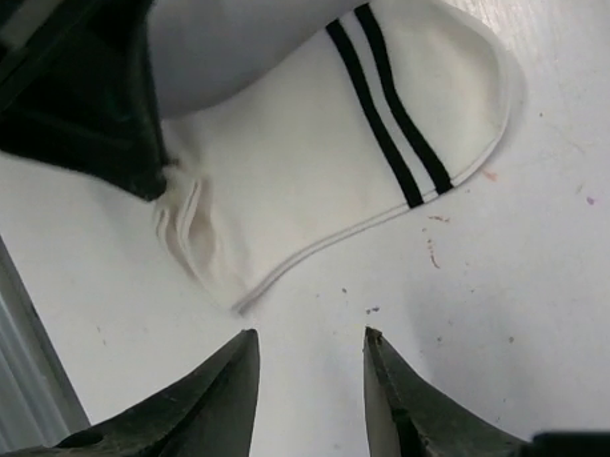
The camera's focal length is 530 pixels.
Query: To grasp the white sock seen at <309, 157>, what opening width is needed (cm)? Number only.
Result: 8.2
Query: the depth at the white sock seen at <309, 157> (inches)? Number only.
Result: 9.3
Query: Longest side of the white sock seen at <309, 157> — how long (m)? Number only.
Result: 0.175
